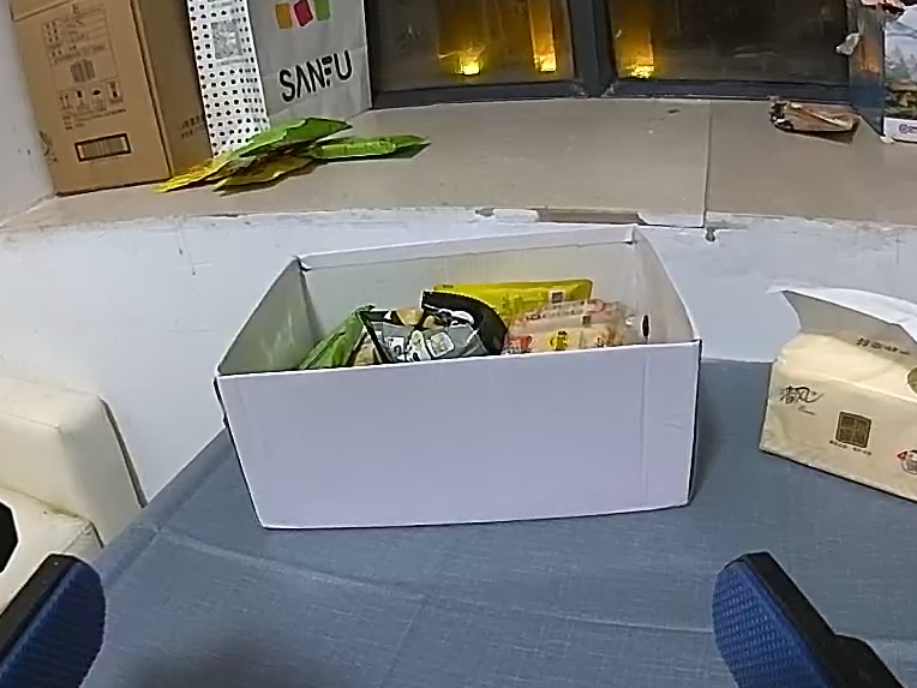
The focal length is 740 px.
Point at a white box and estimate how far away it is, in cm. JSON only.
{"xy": [591, 432], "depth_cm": 42.0}
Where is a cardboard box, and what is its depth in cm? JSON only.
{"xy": [97, 4], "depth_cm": 82.9}
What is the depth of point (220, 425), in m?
0.89
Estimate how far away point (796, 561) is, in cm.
37.8
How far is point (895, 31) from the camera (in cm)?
62.5
